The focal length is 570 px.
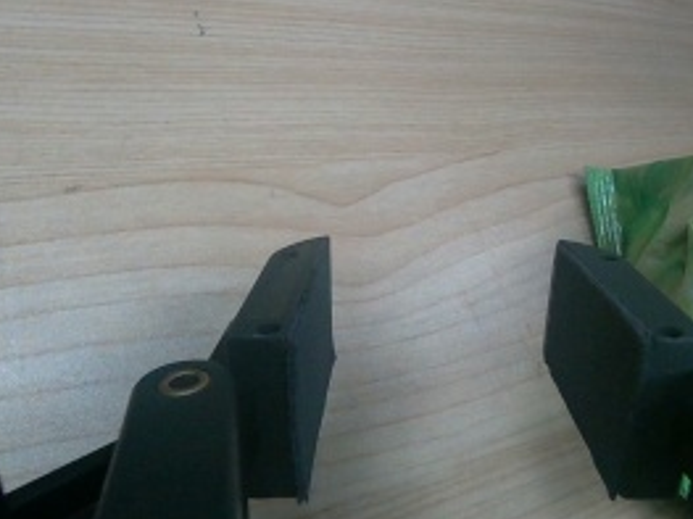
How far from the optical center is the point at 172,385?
7.2cm

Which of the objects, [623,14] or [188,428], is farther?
[623,14]

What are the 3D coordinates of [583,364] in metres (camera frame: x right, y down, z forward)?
(0.038, 0.017, 0.089)

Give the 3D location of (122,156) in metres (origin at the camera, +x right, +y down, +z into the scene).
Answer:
(-0.056, -0.026, 0.150)

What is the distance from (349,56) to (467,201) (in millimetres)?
65

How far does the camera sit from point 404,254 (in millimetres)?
152

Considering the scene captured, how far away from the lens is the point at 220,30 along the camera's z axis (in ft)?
0.602

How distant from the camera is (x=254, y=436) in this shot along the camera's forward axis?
78mm

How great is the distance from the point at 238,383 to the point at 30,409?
2.37 inches

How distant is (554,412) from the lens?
13.6cm

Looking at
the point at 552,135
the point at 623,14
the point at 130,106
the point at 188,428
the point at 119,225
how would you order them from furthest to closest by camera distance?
1. the point at 623,14
2. the point at 552,135
3. the point at 130,106
4. the point at 119,225
5. the point at 188,428

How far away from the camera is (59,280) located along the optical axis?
0.128 metres

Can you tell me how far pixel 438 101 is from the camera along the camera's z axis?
0.620 feet

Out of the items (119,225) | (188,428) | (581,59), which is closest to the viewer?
(188,428)

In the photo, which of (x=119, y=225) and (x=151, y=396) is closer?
(x=151, y=396)

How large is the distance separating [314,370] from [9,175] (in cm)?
9.7

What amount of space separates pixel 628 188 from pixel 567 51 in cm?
8.4

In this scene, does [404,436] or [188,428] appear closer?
[188,428]

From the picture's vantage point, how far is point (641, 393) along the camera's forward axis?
7.2 cm

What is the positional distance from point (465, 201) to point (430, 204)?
0.037ft

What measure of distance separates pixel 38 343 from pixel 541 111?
16.8 centimetres

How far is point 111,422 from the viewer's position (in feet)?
0.377

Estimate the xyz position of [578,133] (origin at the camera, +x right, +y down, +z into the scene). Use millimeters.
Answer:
(82, -45, 197)
